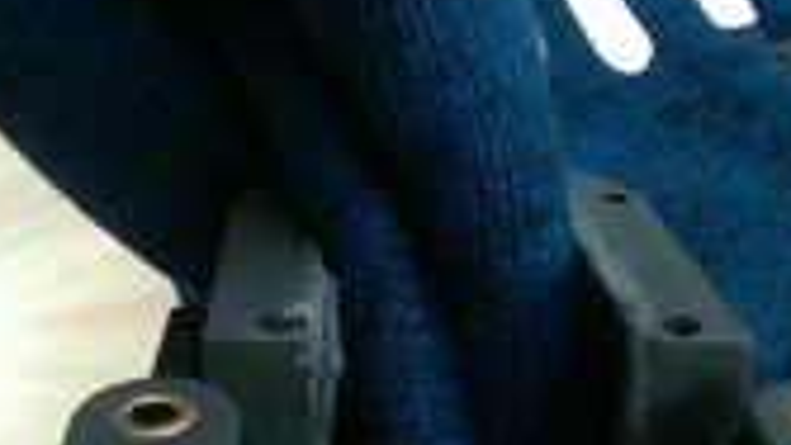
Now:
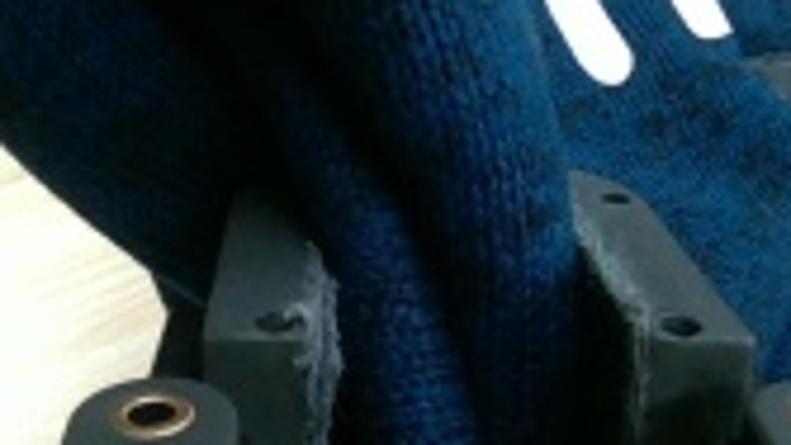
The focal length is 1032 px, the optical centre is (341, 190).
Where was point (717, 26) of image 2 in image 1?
moved
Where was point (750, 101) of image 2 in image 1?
moved
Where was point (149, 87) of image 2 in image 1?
moved
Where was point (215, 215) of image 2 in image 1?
on the gripper
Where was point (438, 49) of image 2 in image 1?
moved
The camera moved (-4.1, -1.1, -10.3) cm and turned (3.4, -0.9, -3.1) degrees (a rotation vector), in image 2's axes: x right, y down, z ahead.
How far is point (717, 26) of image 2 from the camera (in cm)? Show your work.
Match in image 1: it moved, so can't triangulate
Estimated depth ≈ 18.8 cm
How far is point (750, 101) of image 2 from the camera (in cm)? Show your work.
Match in image 1: it moved, so can't triangulate
Estimated depth ≈ 17.8 cm
